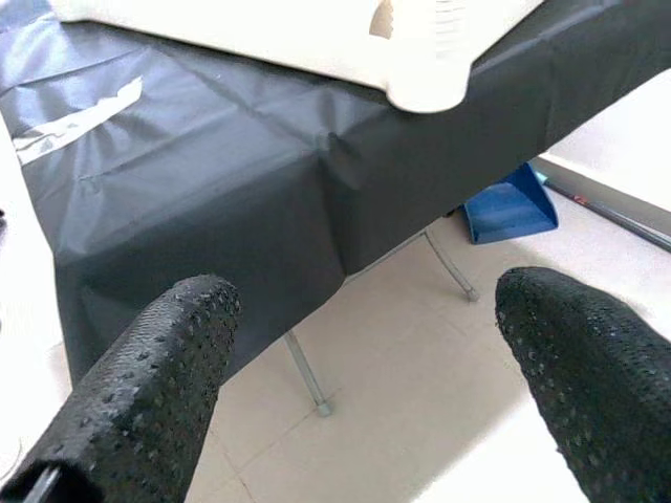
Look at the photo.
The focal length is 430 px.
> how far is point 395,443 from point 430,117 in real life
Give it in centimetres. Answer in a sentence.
I'd say 72.5 centimeters.
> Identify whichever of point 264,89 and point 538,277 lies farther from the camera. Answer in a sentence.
That would be point 264,89.
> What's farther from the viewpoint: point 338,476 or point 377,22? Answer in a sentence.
That's point 338,476.
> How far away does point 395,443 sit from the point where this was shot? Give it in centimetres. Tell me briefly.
Close to 84.8 centimeters.
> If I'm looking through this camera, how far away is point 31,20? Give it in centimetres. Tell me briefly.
54.0 centimeters.
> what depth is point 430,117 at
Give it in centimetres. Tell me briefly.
30.8 centimeters or so.
